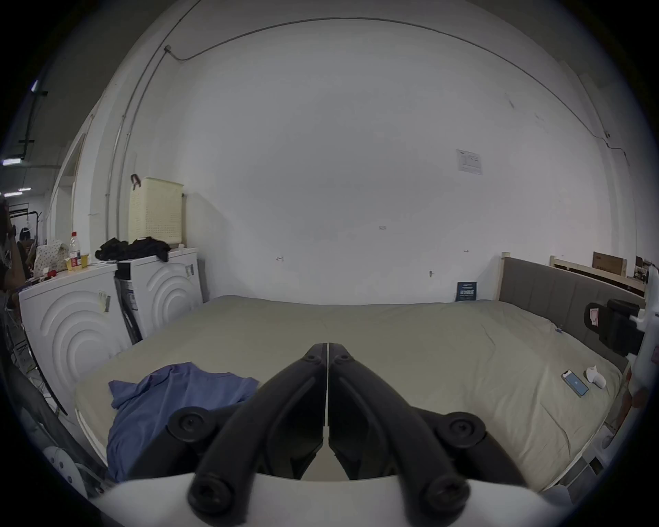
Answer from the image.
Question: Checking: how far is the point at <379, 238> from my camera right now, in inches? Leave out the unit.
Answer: 45.4

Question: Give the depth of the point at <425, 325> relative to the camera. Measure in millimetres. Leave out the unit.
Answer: 822

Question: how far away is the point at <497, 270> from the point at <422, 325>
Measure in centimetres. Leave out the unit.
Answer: 89.3

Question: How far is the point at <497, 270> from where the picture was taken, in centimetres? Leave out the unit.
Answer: 109.6

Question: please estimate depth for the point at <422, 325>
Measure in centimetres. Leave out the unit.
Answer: 82.2

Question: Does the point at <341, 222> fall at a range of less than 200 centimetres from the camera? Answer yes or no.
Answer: Yes

